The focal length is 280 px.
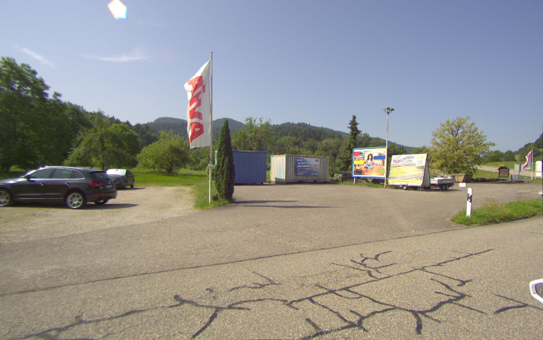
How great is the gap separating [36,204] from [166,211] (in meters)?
5.80

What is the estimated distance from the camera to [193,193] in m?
17.7

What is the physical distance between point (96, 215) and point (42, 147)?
91.2 ft

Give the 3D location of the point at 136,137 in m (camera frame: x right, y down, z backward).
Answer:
(-39.18, -9.46, -79.41)

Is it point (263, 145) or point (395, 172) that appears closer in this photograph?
point (395, 172)

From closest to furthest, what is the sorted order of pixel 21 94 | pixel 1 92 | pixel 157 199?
1. pixel 157 199
2. pixel 1 92
3. pixel 21 94

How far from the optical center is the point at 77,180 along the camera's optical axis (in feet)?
36.2

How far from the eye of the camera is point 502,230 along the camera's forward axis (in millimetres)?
7846

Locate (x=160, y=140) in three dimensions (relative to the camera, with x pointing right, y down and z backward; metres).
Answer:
(-16.23, -4.42, -39.98)

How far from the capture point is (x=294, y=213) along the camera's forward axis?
990cm

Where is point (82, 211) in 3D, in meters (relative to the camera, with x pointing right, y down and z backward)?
(-6.95, 1.36, -10.10)

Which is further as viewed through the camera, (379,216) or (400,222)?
(379,216)

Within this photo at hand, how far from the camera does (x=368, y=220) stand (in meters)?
9.14

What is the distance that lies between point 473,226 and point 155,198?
14.0 metres

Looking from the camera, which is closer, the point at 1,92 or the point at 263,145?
the point at 1,92

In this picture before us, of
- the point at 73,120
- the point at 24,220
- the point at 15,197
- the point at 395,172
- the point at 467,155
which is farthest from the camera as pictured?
the point at 73,120

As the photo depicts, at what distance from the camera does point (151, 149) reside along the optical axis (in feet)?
120

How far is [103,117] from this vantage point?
43096 mm

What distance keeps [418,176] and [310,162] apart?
10.2 m

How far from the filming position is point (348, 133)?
37263 mm

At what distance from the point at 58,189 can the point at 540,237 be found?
1570 cm

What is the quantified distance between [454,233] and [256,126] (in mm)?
42002

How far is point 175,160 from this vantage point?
122 ft
